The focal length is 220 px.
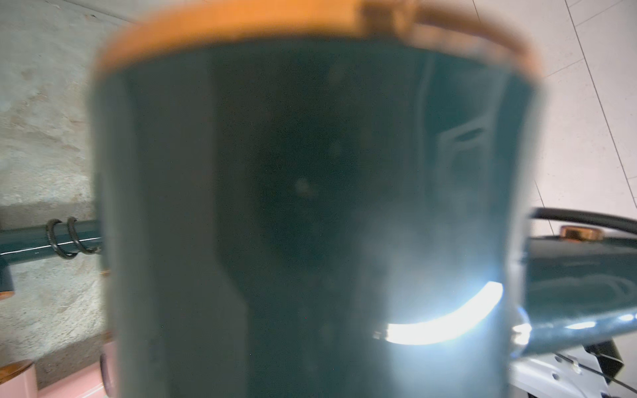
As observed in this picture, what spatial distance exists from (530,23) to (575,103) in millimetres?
197

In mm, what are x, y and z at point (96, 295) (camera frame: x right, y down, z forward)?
(-256, 98, 266)

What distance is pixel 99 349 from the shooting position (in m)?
0.257

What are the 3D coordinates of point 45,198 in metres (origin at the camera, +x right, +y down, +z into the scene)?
(-0.305, -0.012, 0.256)

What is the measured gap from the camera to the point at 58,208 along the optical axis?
10.28 inches

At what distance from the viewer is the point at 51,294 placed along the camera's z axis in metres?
0.242

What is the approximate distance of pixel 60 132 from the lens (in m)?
0.279

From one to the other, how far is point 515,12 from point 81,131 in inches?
34.29

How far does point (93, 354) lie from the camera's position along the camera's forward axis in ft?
0.831

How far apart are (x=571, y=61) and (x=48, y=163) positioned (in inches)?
37.02

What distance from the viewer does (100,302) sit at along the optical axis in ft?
0.877

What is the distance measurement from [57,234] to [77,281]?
6.1 centimetres

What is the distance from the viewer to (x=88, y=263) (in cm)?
26.8

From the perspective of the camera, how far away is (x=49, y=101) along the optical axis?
0.279 meters

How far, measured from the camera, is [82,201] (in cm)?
27.8

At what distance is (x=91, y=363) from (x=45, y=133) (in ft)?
0.857

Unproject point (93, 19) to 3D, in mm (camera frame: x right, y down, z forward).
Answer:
(-326, -268, 336)

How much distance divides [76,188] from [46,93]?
0.119 meters

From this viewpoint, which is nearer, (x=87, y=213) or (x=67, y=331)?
(x=67, y=331)
